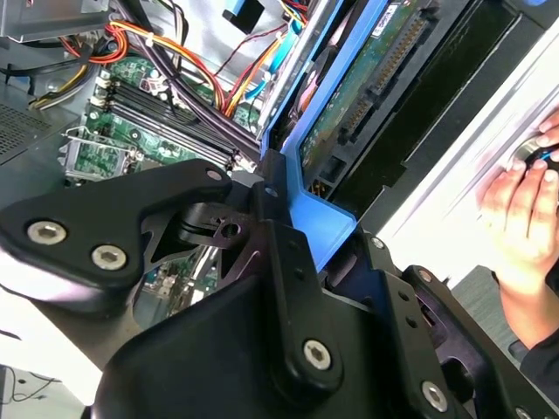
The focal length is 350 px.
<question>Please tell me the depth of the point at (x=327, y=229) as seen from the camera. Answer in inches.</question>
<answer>About 5 in</answer>
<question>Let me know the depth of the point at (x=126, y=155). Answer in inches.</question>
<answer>About 15 in</answer>
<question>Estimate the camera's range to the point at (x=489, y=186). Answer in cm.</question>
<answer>About 41 cm</answer>
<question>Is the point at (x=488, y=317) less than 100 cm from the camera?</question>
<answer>No</answer>
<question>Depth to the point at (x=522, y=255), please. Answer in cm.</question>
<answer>About 39 cm</answer>
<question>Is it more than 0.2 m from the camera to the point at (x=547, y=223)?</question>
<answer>Yes</answer>
